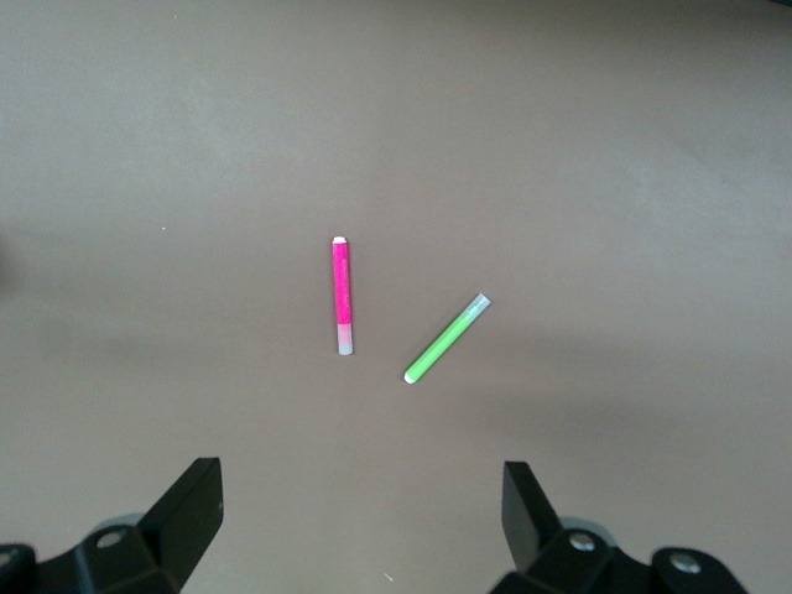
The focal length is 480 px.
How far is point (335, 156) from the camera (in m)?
0.52
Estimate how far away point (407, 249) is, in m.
0.54
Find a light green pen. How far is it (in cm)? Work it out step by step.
Pixel: (460, 324)
Endpoints: (406, 381), (486, 297)
Size in the image = sqrt((486 - 406)^2 + (381 - 297)^2) = 116 px
Real size: about 13.4 cm
Depth = focal length * real size / size in the image = 480 * 13.4 / 116 = 55.4 cm
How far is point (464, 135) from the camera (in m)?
0.52
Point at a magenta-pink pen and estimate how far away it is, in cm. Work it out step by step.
Pixel: (339, 241)
Endpoints: (339, 236), (345, 354)
Size in the image = sqrt((345 - 339)^2 + (354 - 236)^2) = 118 px
Real size: about 13.3 cm
Depth = focal length * real size / size in the image = 480 * 13.3 / 118 = 54.1 cm
